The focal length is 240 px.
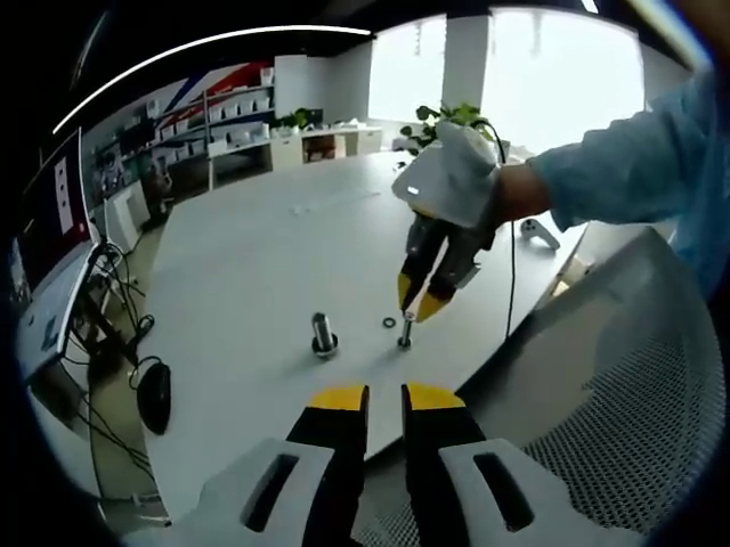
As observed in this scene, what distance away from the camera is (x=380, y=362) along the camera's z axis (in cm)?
30.0

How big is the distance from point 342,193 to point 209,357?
0.64m

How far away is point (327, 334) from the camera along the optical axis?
0.28m

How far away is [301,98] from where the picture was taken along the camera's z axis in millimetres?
3848

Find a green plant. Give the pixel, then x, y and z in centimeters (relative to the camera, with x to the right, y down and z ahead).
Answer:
[463,115], at (35.8, -69.8, 82.7)

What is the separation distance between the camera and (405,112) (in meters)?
3.17

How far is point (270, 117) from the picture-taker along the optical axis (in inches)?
148.99

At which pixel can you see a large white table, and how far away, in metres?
(262, 275), 0.426 metres

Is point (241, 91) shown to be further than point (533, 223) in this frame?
Yes

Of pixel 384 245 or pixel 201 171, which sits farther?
pixel 201 171

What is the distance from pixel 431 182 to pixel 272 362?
0.29 m

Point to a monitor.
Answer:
(56,212)

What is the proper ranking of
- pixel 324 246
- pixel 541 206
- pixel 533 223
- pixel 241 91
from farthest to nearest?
1. pixel 241 91
2. pixel 533 223
3. pixel 324 246
4. pixel 541 206

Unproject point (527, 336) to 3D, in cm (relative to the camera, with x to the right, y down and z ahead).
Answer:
(23.3, 9.4, 32.5)

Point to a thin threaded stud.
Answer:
[404, 329]

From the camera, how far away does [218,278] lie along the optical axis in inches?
16.22

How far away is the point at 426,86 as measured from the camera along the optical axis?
8.724 ft

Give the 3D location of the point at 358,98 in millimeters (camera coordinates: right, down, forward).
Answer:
(-421, -3440, 3702)

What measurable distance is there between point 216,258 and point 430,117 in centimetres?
96.6

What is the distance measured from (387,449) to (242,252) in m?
0.48

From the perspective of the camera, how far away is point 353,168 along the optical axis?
103.6 centimetres
